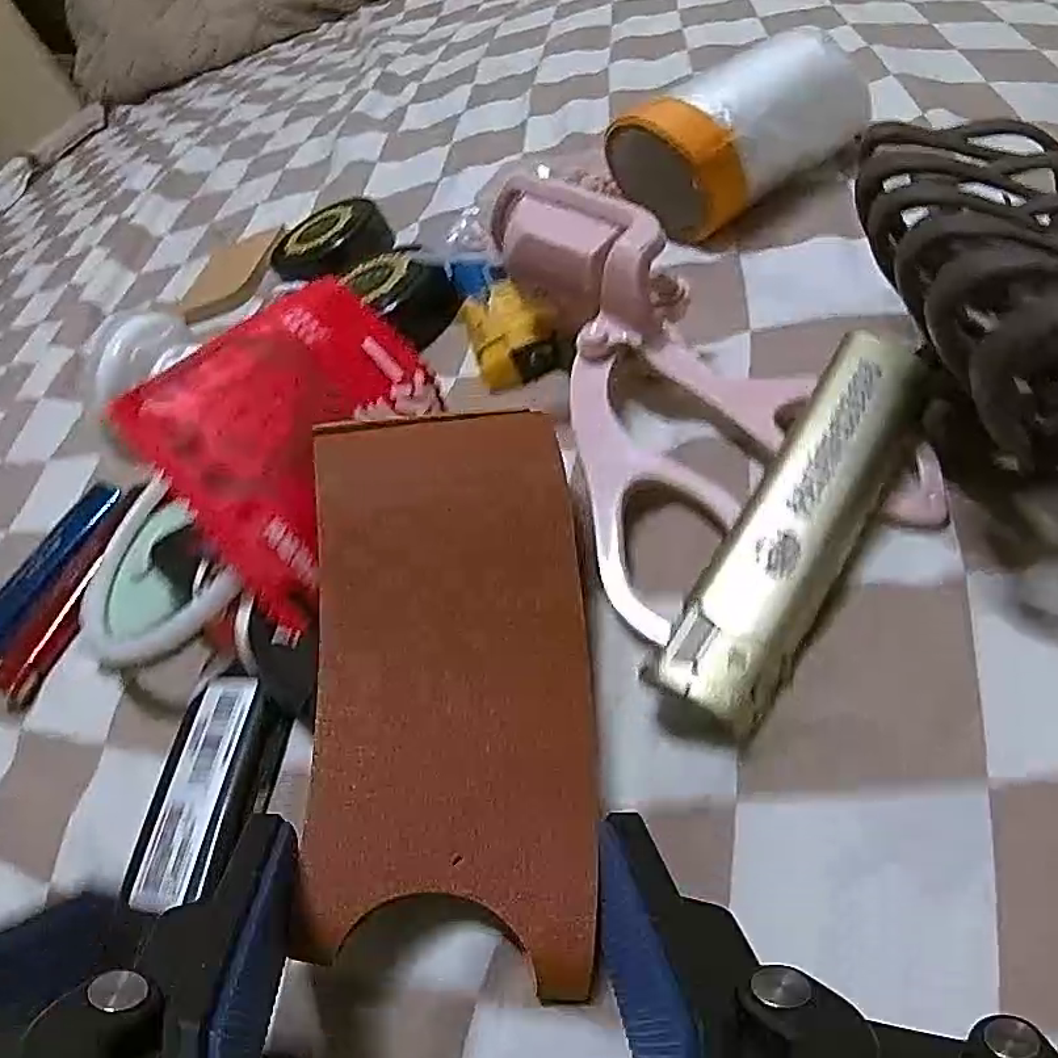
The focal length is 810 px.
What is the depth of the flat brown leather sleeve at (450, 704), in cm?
12.7
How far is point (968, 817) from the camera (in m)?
0.10
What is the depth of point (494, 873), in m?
0.11
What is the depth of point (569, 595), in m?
0.13
